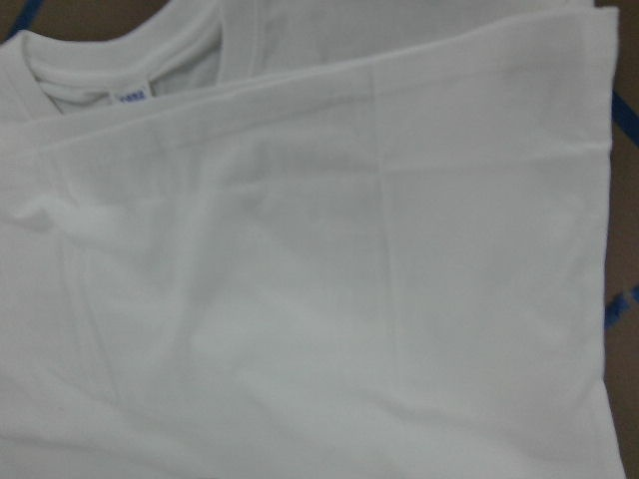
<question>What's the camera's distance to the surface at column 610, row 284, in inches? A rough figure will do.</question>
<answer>11 in</answer>
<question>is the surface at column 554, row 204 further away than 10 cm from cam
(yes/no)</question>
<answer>Yes</answer>
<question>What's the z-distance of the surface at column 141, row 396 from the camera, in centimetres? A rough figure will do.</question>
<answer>36 cm</answer>
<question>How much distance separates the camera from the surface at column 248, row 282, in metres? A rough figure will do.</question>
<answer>0.32 m</answer>
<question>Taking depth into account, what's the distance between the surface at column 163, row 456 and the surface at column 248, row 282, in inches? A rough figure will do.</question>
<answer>7 in</answer>
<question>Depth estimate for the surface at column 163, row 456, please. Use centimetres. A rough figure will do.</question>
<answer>37 cm</answer>
